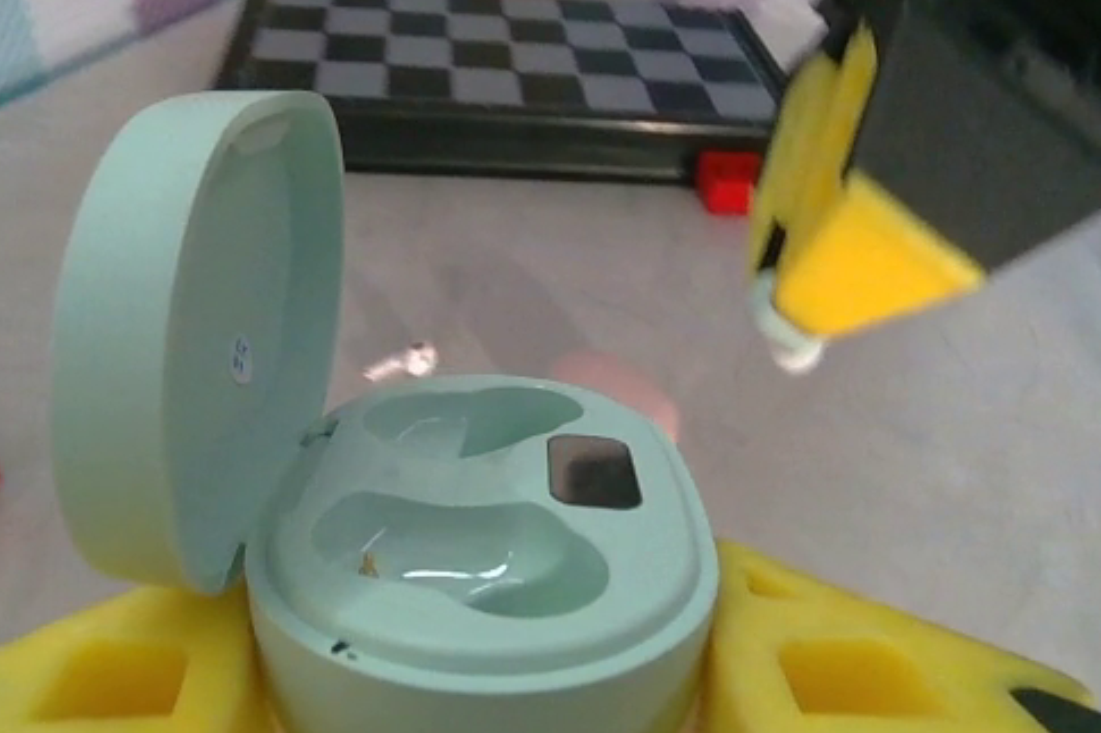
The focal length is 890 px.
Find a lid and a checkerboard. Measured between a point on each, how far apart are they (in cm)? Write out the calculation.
Lid: at (144, 498), depth: about 5.9 cm
Checkerboard: at (436, 80), depth: about 53.2 cm
Difference across the image: about 12.5 cm
Depth difference = 53.2 - 5.9 = 47.3 cm
Straight-line distance = sqrt(difference across the image^2 + depth difference^2) = sqrt(12.5^2 + 47.3^2) = 48.9 cm
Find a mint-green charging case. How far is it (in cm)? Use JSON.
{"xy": [477, 557], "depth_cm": 7.5}
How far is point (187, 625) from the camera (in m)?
0.069
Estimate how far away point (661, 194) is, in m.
0.535
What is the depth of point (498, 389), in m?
0.096
